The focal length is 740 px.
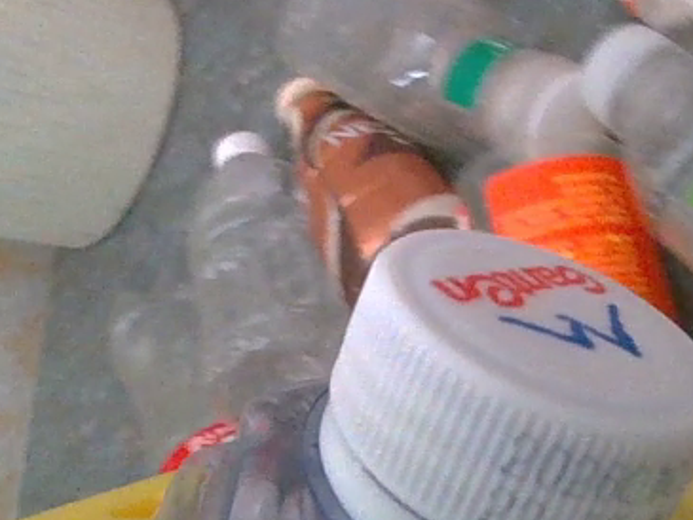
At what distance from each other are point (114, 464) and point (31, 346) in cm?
28.9

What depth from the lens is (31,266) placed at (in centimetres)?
75.1

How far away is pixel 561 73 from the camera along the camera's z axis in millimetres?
230

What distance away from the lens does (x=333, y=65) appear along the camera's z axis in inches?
12.43

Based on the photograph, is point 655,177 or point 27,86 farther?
point 27,86

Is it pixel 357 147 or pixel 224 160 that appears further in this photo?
pixel 224 160

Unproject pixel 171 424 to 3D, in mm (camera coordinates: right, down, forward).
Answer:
(-79, 75, 355)

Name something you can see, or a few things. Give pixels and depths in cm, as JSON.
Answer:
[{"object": "white cap", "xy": [526, 410], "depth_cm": 5.1}]

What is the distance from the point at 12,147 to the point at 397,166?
1.063 ft

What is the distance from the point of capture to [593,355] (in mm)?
59

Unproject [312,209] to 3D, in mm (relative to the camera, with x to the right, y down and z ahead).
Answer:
(-13, -20, 292)

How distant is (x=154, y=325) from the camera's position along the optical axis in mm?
397

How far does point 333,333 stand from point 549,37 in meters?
0.149

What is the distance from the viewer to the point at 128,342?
39.0 cm

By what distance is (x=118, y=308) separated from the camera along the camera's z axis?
0.544m

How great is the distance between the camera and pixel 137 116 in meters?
0.533

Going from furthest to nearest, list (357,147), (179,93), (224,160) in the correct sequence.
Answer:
(179,93) > (224,160) > (357,147)
